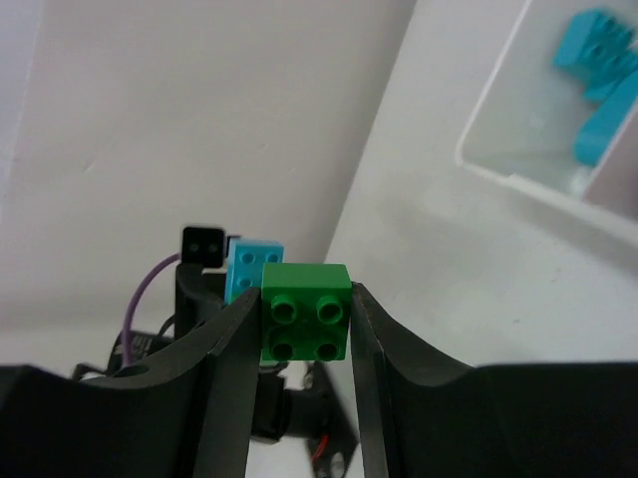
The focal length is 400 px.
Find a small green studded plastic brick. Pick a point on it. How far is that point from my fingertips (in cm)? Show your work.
Where the fingertips would meet: pixel (307, 292), depth ~ 14.9 cm
Small green studded plastic brick: pixel (304, 296), depth ~ 13.1 cm
Ahead = object depth - fingertip depth = 13.1 - 14.9 = -1.8 cm
Right of the fingertips ~ 0.0 cm
Down from the fingertips ~ -0.1 cm
Distance = sqrt(ahead**2 + right**2 + down**2) = sqrt((-1.8)**2 + 0.0**2 + (-0.1)**2) = 1.8 cm
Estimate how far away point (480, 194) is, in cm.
37.0
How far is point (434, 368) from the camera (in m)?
0.071
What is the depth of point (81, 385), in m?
0.041
